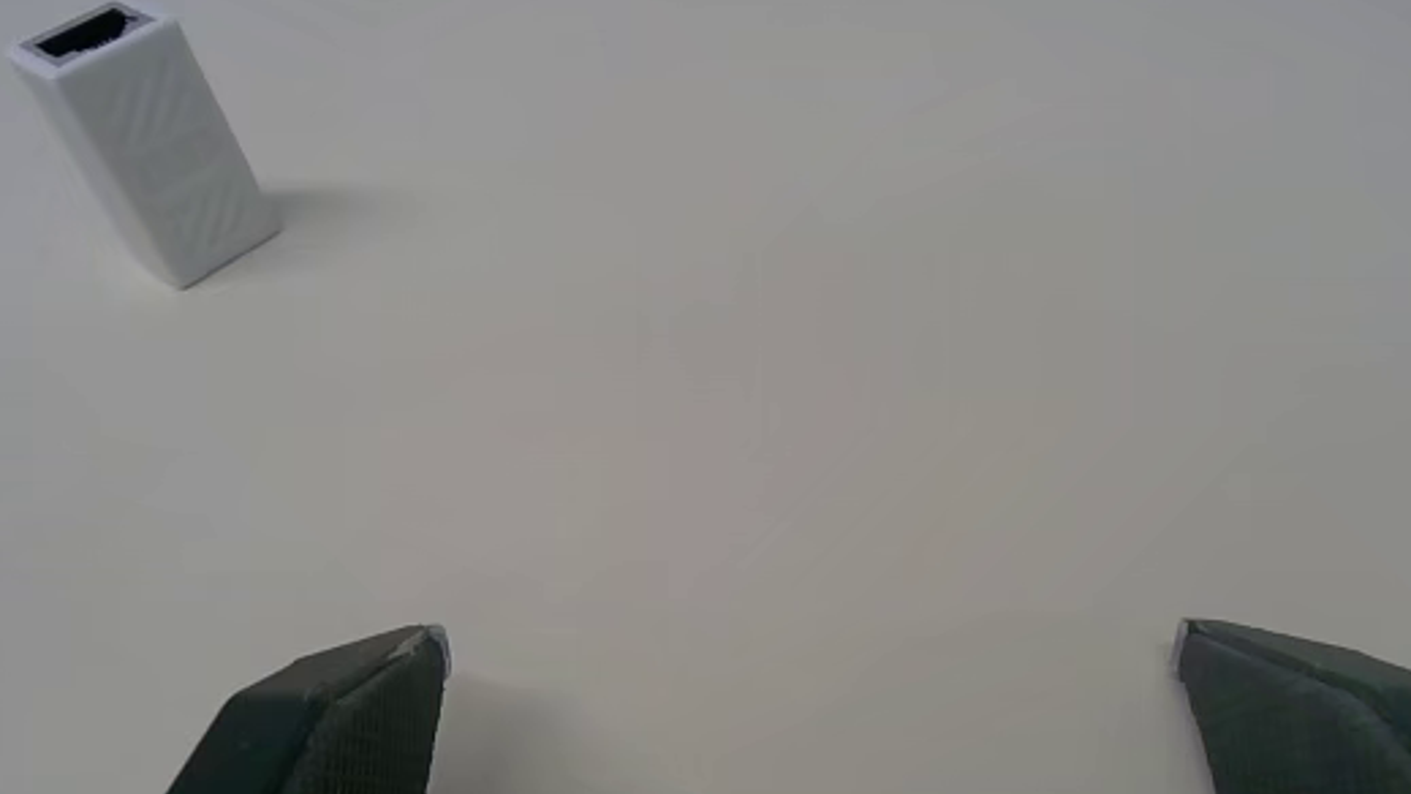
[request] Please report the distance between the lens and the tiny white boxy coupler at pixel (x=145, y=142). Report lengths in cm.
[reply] 14.3 cm
